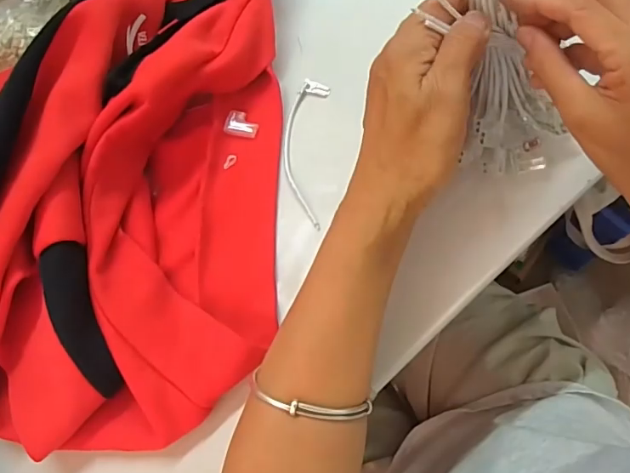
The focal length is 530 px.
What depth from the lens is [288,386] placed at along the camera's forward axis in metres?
0.243

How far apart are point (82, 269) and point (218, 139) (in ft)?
0.395

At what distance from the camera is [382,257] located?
0.830 ft

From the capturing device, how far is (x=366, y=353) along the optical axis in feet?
0.837

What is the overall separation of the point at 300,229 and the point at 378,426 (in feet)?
1.020

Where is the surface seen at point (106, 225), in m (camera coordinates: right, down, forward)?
(-0.135, -0.013, 0.319)

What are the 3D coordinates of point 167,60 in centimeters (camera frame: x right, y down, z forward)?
(-9.7, -10.9, 30.5)

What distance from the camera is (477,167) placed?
31.0 centimetres

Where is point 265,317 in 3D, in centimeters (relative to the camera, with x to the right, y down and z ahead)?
(-3.0, 4.7, 31.2)

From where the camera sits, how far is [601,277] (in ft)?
3.218

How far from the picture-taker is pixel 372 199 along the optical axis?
0.253 metres

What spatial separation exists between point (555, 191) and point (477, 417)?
25.8 centimetres

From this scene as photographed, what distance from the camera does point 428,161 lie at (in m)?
0.245

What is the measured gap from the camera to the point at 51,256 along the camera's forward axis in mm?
310

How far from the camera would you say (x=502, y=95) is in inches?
11.60

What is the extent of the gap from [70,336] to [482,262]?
260 millimetres
